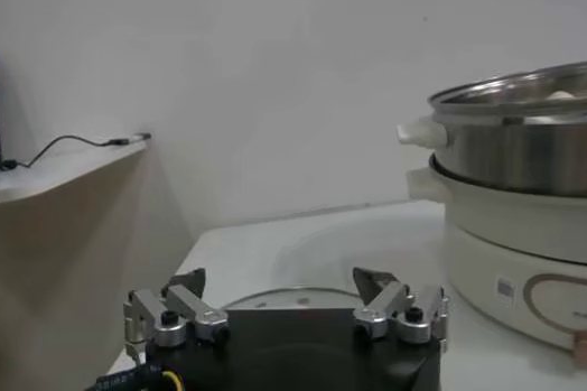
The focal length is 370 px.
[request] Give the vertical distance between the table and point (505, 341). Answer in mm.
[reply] 0 millimeters
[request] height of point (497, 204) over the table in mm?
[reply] 129 millimeters
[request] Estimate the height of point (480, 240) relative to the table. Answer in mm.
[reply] 86 millimeters
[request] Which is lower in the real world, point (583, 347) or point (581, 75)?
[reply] point (583, 347)
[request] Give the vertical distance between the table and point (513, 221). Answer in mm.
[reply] 116 millimeters
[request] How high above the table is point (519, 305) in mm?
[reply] 40 millimeters
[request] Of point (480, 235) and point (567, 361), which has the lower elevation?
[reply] point (567, 361)
